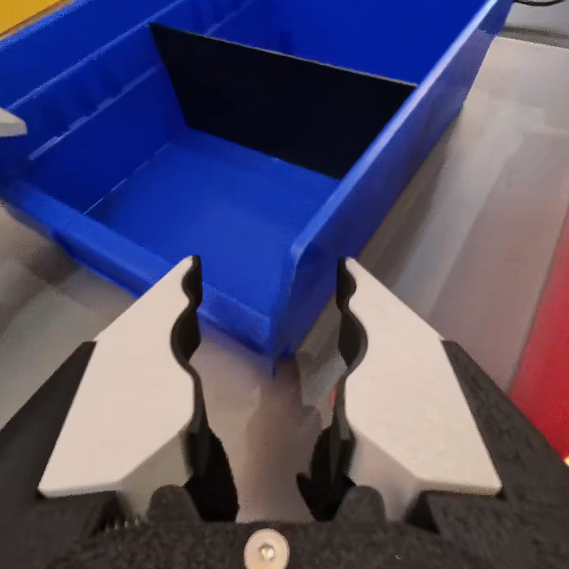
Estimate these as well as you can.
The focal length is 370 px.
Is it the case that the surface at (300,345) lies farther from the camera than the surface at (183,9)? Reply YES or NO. NO
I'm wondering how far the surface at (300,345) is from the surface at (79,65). about 8.5 in
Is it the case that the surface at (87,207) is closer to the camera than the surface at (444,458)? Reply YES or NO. NO
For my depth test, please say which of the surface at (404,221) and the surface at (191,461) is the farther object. the surface at (404,221)
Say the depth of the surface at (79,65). about 9.0 in
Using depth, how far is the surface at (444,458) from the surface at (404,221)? about 7.8 in
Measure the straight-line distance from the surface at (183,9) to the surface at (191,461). about 12.3 in
